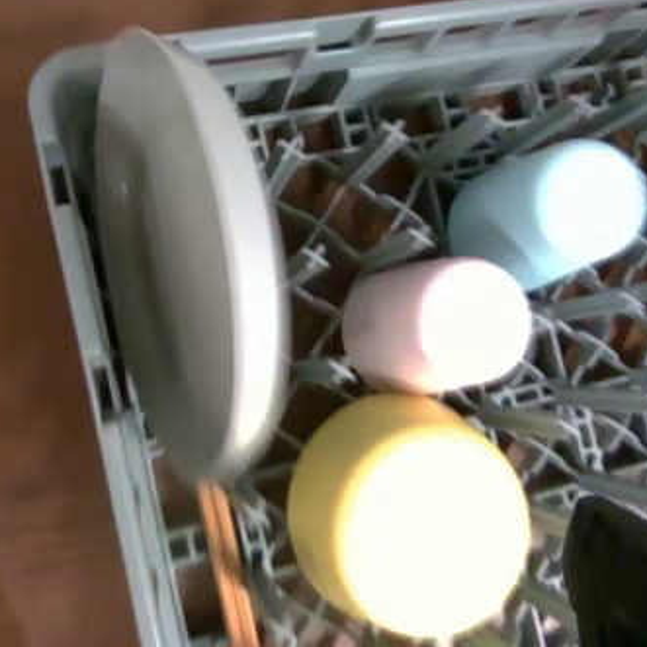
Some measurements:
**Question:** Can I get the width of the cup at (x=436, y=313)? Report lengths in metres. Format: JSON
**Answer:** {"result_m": 0.060}

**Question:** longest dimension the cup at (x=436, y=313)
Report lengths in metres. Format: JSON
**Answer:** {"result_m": 0.098}

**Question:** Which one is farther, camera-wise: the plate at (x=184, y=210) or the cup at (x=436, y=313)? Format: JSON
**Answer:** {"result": "cup"}

